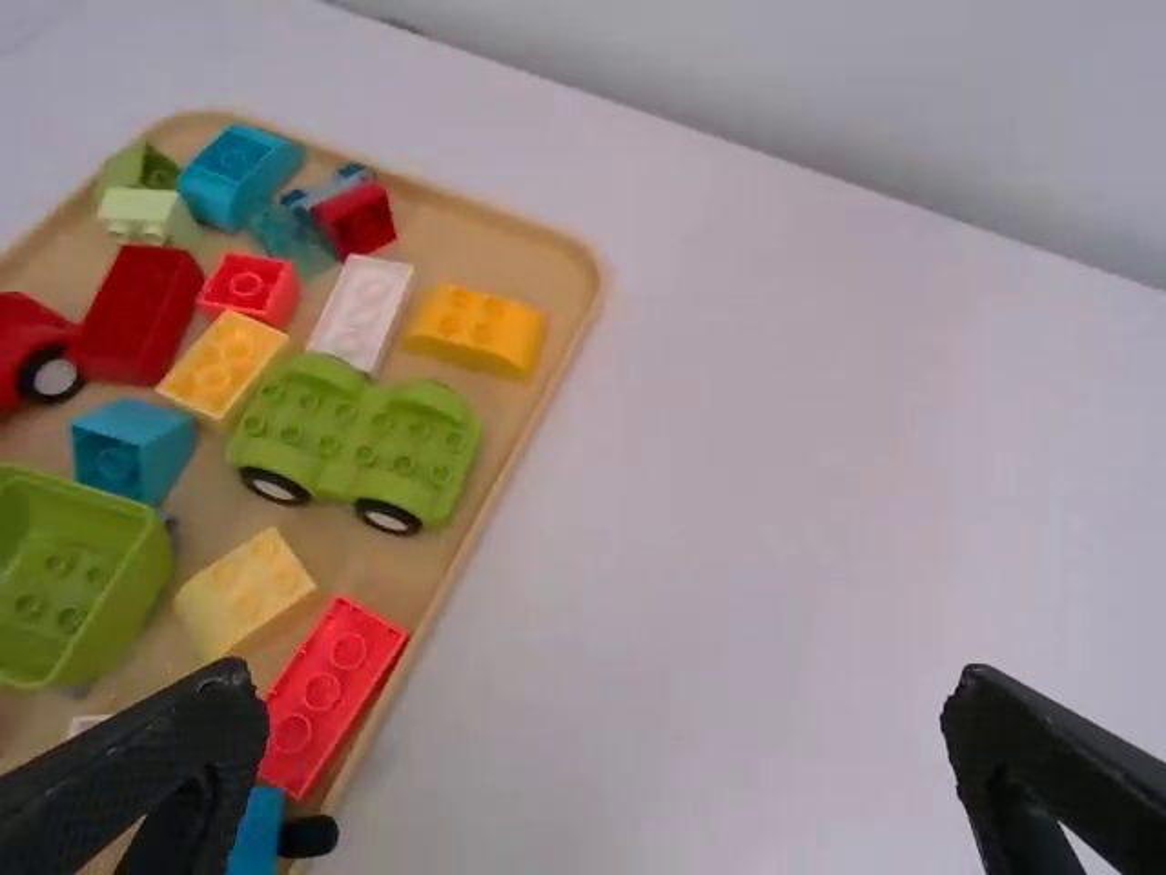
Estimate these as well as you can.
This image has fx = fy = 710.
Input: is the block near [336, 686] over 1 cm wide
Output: yes
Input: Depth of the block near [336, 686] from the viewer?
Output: 25.6 cm
